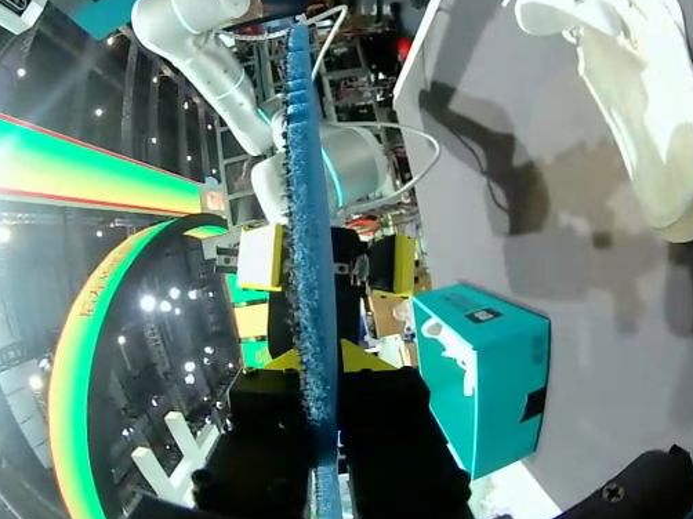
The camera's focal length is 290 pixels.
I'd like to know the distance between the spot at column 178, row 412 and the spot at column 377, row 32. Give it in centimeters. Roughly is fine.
I'd say 722 cm.
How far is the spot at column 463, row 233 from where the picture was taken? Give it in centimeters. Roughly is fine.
It's about 65 cm away.
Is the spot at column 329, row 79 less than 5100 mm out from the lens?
Yep.
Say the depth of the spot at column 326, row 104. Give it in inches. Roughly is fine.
Roughly 87 in.
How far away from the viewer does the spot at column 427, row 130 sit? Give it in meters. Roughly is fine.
That's 0.71 m.
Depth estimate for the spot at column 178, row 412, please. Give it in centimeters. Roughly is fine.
Looks like 484 cm.
